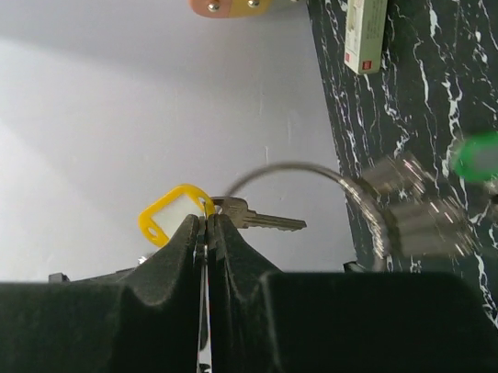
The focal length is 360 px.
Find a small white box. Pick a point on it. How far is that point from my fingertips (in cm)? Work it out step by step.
Where the fingertips would meet: at (196, 212), depth: about 14.9 cm
Small white box: at (367, 0), depth: about 45.6 cm
Ahead = object depth - fingertip depth = 45.6 - 14.9 = 30.7 cm
Right of the fingertips: about 20.1 cm
Down from the fingertips: about -23.4 cm
Total distance = sqrt(ahead^2 + right^2 + down^2) = sqrt(30.7^2 + 20.1^2 + (-23.4)^2) = 43.5 cm
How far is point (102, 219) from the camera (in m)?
0.808
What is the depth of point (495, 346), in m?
0.030
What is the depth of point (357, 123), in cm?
62.4
